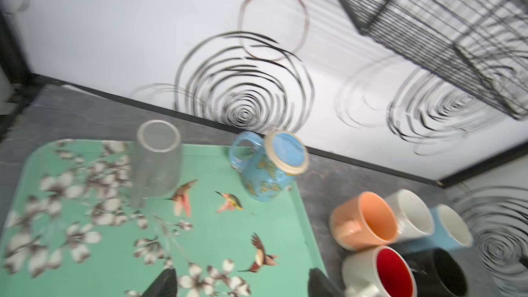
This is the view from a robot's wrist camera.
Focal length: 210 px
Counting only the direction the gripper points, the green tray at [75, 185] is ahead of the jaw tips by 20.5 centimeters.
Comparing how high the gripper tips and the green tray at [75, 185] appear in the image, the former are lower.
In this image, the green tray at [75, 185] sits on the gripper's left.
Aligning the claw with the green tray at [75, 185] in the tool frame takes 24.5 centimeters left and 9.0 centimeters down.
